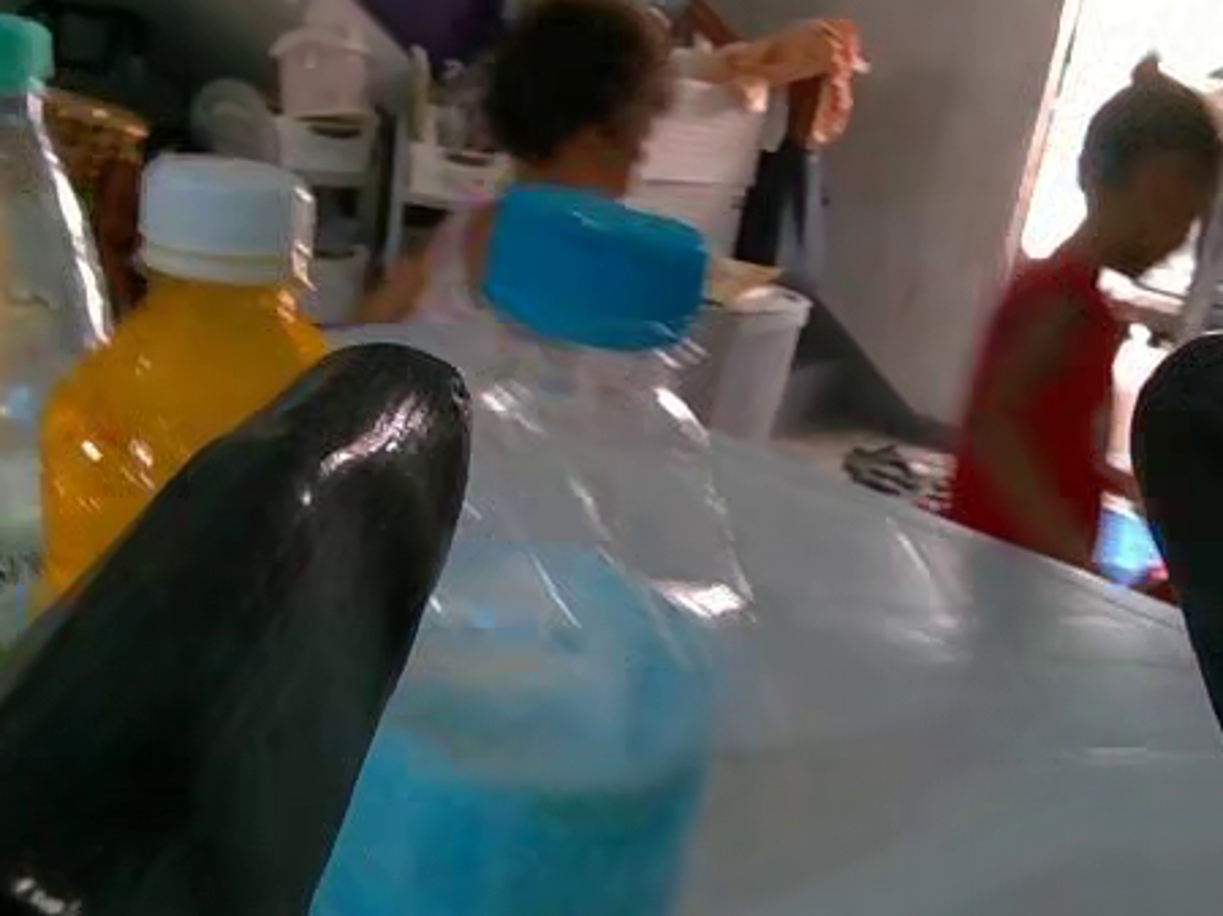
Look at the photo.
**Question:** Suppose the photo fades out column by column, beginning on the left. Is the bottle at (218, 338) gone before the middle of the picture?
**Answer:** Yes.

**Question:** Which vertical rule-of-thirds line is the bottle at (218, 338) farther from: left or right?
**Answer:** Right.

